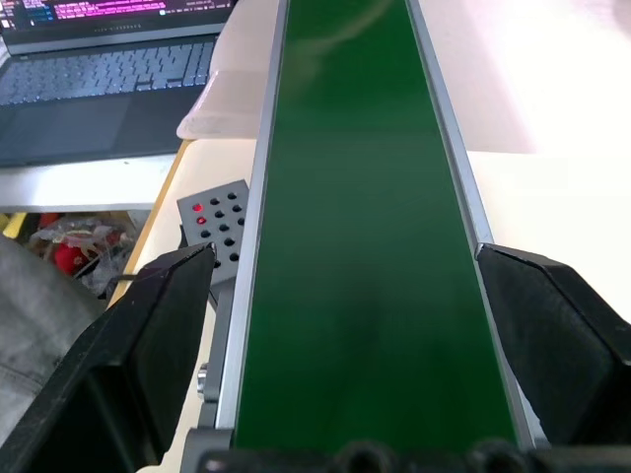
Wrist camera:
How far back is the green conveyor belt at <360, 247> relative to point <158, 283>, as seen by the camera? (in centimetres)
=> 6.8
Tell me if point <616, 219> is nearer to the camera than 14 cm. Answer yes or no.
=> No
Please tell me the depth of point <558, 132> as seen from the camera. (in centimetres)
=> 27.3
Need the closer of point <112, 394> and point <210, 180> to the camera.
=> point <112, 394>
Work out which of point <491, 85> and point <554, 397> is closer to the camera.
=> point <554, 397>
